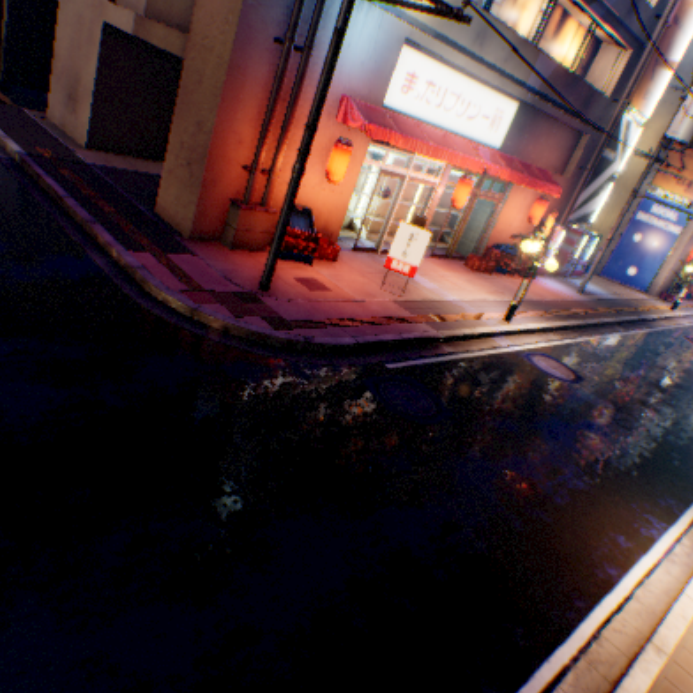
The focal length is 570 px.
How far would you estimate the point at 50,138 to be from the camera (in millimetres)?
16013

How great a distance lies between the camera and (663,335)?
2218cm

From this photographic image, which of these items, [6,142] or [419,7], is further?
[6,142]

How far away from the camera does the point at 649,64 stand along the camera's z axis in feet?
69.9

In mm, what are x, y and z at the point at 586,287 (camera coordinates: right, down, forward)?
(10480, -2549, 24544)

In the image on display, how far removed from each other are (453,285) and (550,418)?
22.0ft

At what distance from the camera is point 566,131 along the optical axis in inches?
820

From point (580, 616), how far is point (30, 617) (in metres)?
5.51

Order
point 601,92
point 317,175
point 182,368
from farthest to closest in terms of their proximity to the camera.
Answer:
1. point 601,92
2. point 317,175
3. point 182,368

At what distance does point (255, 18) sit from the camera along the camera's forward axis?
10.9 meters

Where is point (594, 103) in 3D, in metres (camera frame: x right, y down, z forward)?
(9.00, -8.75, 20.54)

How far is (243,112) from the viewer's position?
1174cm

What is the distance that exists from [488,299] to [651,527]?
925cm

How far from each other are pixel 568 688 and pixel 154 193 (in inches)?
543

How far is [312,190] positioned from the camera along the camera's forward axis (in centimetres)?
1397

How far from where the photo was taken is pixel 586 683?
5.40 meters

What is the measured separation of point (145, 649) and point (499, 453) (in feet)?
20.4

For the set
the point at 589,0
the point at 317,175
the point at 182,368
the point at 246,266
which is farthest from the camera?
the point at 589,0

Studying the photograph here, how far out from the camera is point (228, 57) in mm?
11030

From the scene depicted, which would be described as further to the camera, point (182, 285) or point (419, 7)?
point (182, 285)

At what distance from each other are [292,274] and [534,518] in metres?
7.45

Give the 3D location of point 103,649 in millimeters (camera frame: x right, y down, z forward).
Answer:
(-1821, 2285, 4220)

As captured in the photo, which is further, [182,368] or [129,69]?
[129,69]
